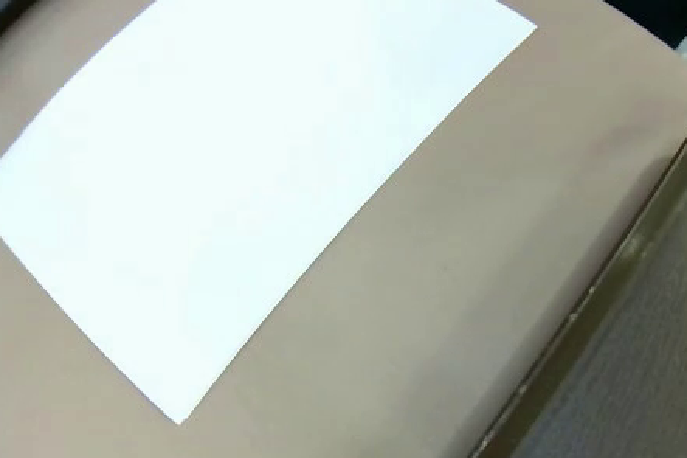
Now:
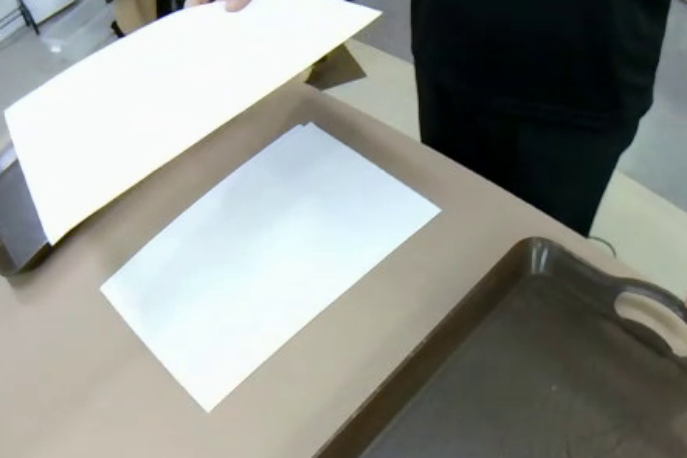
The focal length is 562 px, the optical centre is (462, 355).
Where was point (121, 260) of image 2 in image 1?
[2, 140]
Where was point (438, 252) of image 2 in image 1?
[566, 113]
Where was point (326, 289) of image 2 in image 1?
[380, 172]
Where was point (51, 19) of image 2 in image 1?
out of view
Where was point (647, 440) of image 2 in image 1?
out of view
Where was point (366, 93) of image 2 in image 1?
out of view
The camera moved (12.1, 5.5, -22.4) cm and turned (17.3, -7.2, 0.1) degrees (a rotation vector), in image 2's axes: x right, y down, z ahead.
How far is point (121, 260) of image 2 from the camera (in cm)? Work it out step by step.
Match in image 1: (2, 140)
Lens distortion: too large to triangulate
Depth by eye ≈ 52.5 cm
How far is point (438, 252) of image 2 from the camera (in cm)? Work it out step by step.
Match in image 1: (566, 113)
Lens distortion: too large to triangulate
Depth by eye ≈ 53.9 cm
